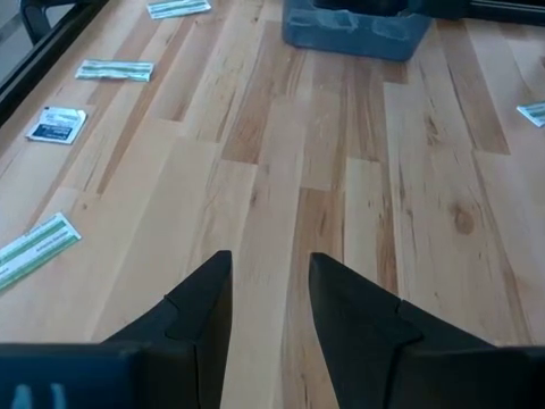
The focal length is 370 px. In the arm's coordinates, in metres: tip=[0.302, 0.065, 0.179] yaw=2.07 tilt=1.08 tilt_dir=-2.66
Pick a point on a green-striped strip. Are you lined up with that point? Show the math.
Green-striped strip: pixel (19, 250)
Spot straight below the gripper: below the picture
Offset right in the picture: about -0.194 m
Offset up in the picture: about 0.118 m
Picture right, in the arm's axes = (cos(yaw), sin(yaw)) = (cos(2.07), sin(2.07)) = (-0.479, 0.878)
Picture up, in the arm's axes = (-sin(yaw), cos(yaw)) = (-0.878, -0.479)
Move = offset right * picture right + offset up * picture up = -0.194 * (-0.479, 0.878) + 0.118 * (-0.878, -0.479) = (-0.011, -0.227) m
Target = tip + move = (0.302, 0.065) + (-0.011, -0.227) = (0.291, -0.162) m
Distance to move = sqrt((-0.011)^2 + (-0.227)^2) = 0.227 m
Lined up (within 0.02 m)? 0.227 >= 0.02, so no
